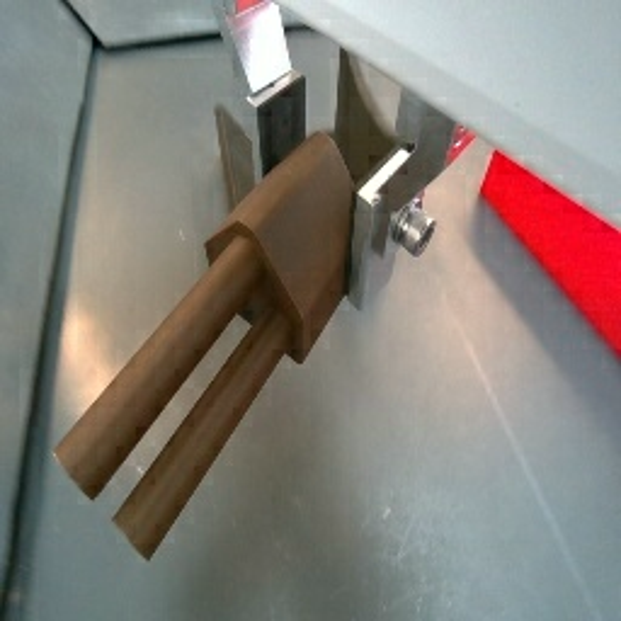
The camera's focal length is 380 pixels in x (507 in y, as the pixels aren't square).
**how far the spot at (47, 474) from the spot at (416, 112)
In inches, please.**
around 8.3in

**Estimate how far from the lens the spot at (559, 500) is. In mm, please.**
around 186mm

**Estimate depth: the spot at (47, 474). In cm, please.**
around 19.0cm

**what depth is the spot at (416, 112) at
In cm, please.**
around 10.0cm

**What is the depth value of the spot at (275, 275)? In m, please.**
around 0.103m

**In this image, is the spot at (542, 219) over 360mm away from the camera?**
nope

